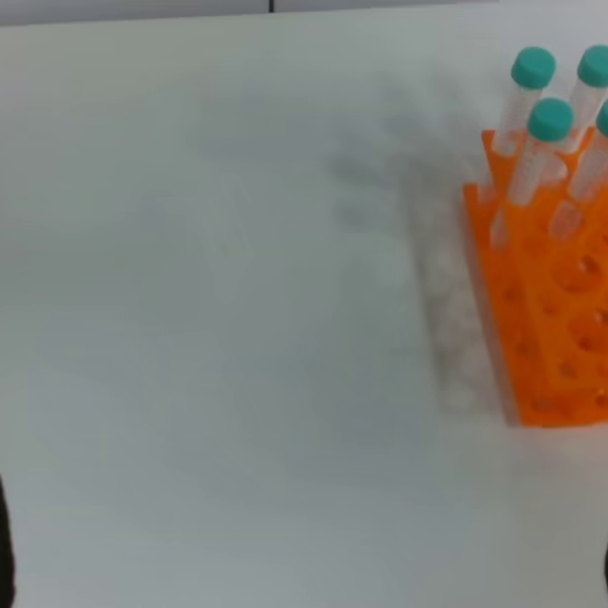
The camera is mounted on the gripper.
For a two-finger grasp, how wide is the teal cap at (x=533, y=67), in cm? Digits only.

2.0

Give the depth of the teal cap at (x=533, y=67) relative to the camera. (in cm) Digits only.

42.4

